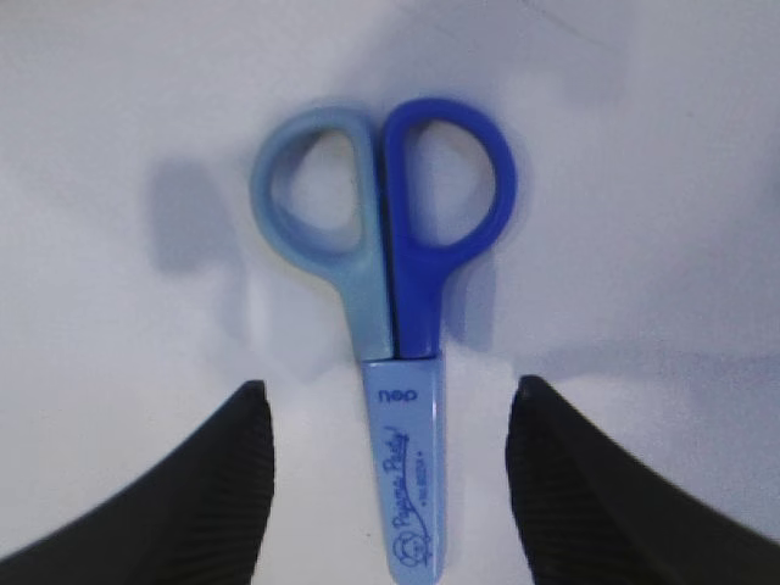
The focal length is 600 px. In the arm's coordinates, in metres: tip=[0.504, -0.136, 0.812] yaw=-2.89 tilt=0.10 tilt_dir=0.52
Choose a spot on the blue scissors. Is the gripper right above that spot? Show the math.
Blue scissors: pixel (388, 317)
Spot straight below the gripper: (390, 362)
Gap right in the image ≈ -0.001 m
Gap up in the image ≈ 0.009 m
Image right, in the arm's axes = (cos(yaw), sin(yaw)) = (cos(-2.89), sin(-2.89)) = (-0.969, -0.249)
Image up, in the arm's axes = (-sin(yaw), cos(yaw)) = (0.249, -0.969)
Move = gap right · image right + gap up · image up = -0.001 · (-0.969, -0.249) + 0.009 · (0.249, -0.969) = (0.003, -0.008) m
New position = tip + move = (0.504, -0.136) + (0.003, -0.008) = (0.507, -0.144) m
Distance to move = √(0.003² + (-0.008)²) = 0.009 m
Lined up (within 0.02 m)? 0.009 < 0.02, so yes
